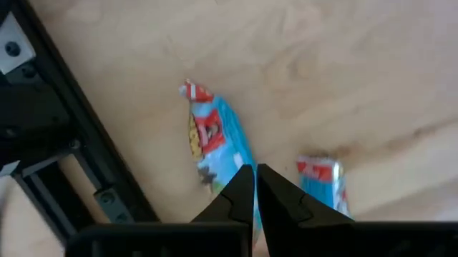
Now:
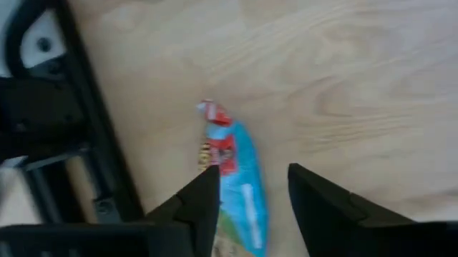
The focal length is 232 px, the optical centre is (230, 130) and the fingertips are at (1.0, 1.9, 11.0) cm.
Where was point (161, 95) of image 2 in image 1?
[142, 84]
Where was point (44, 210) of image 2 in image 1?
[49, 211]
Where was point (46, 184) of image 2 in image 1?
[44, 187]
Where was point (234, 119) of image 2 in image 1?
[215, 94]
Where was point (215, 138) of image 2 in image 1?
[200, 116]
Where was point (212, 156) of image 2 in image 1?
[200, 133]
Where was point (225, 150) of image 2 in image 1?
[211, 125]
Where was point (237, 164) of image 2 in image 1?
[224, 137]
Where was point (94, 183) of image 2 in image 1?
[92, 177]
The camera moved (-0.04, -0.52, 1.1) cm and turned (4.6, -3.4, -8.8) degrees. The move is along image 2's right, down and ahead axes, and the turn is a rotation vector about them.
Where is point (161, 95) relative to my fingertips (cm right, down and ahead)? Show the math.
In image 1: (142, 84)
Lens distortion: small
With the camera's turn undone = (142, 84) rotated by (-4.6, 3.4, 8.8) degrees = (165, 92)
Disparity in x = 165 - 161 = 4 px, too small to triangulate
Depth by eye ~ 18.1 cm
Right of the camera = (x - centre x) * depth / focal length = (161 - 230) * 18.1 / 232 = -5.4 cm
Down from the camera = (y - centre y) * depth / focal length = (95 - 130) * 18.1 / 232 = -2.7 cm
Offset = (right, down, depth) - fingertips = (-5.4, -2.7, 18.1) - (1.0, 1.9, 11.0) = (-6.4, -4.6, 7.1) cm
Is that point where the fingertips would close? no
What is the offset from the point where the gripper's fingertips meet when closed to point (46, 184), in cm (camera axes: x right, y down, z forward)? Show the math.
In image 1: (44, 187)
Lens distortion: small
With the camera's turn undone = (44, 187) rotated by (-4.6, 3.4, 8.8) degrees = (55, 176)
Disparity in x = 55 - 46 = 9 px, too small to triangulate
Depth by eye ~ 19.9 cm
Right of the camera ~ -16.1 cm
Down from the camera ~ 4.7 cm
Offset = (right, down, depth) - fingertips = (-16.1, 4.7, 19.9) - (1.0, 1.9, 11.0) = (-17.1, 2.8, 8.9) cm
Is that point where the fingertips would close? no
